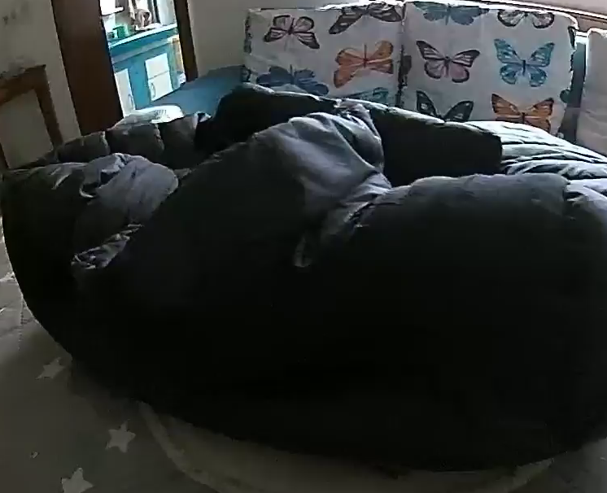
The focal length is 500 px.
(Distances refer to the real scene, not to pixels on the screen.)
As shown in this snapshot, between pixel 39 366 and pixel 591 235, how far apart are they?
1.059 feet

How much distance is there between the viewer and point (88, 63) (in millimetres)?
2047

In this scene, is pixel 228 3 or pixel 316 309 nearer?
pixel 316 309

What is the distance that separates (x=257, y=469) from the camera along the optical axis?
0.210m

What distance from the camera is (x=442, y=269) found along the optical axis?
0.511 feet

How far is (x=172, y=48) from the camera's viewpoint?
2.618 meters

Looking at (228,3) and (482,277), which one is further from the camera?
(228,3)

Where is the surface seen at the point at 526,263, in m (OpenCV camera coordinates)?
(0.066, 0.003, 0.140)

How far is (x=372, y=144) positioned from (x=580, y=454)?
0.179 meters

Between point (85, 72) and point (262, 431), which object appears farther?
point (85, 72)

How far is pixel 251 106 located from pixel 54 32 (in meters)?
2.194

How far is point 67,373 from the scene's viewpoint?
0.943 feet

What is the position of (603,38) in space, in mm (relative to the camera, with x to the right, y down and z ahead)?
(828, -679, 1199)

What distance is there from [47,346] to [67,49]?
211.6 cm

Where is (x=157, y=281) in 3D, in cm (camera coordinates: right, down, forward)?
(-5.4, 1.1, 18.0)

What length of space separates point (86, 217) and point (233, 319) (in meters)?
0.119

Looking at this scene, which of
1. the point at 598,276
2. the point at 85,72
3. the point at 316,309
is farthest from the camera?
the point at 85,72

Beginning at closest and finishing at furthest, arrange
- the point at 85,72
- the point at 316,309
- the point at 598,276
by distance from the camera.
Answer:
the point at 598,276 < the point at 316,309 < the point at 85,72

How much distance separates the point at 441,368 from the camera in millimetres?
162

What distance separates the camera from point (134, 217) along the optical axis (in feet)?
0.829

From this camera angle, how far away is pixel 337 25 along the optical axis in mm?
1485

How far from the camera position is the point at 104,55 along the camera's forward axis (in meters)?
2.087

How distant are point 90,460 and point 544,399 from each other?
21.8 cm
